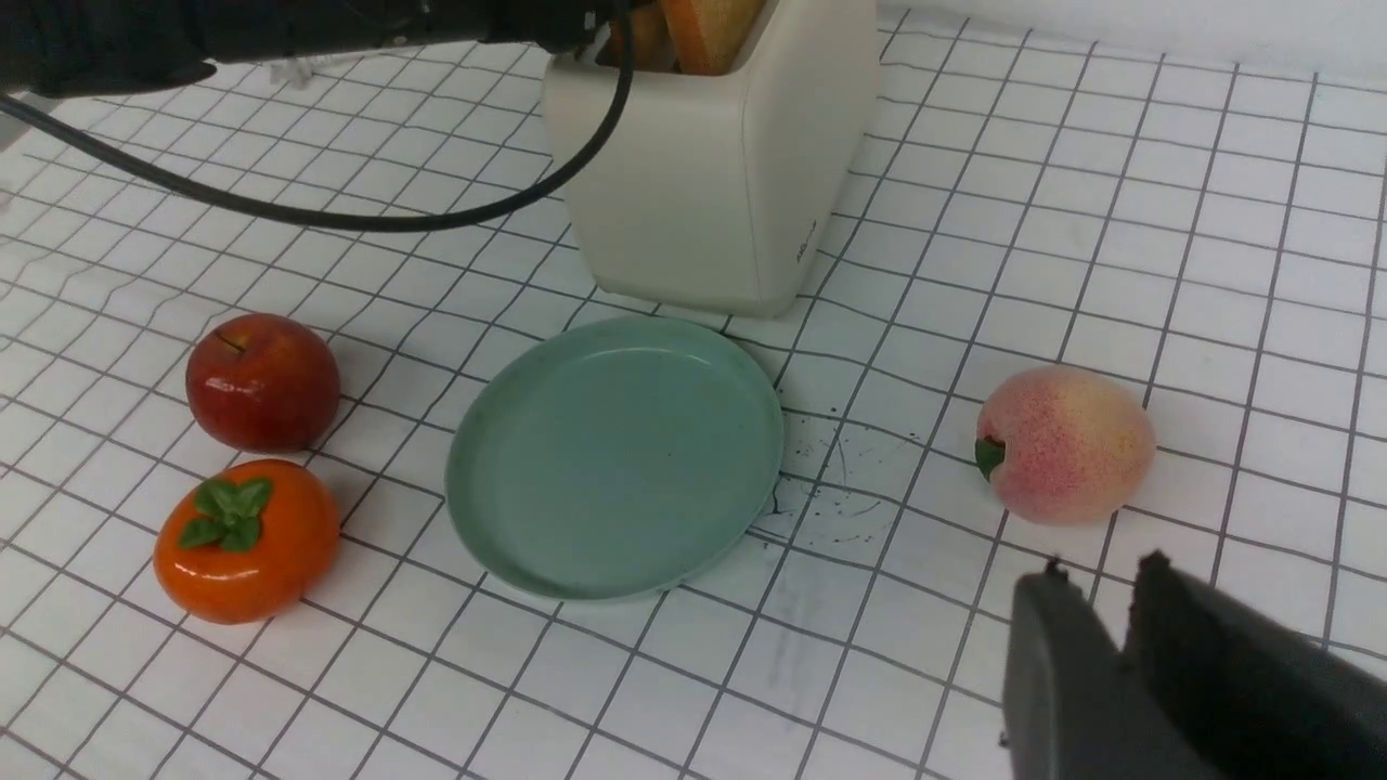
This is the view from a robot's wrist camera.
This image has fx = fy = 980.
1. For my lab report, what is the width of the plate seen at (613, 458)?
Approximately 18.8 cm
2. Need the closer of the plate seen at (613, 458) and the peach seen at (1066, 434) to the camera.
The peach
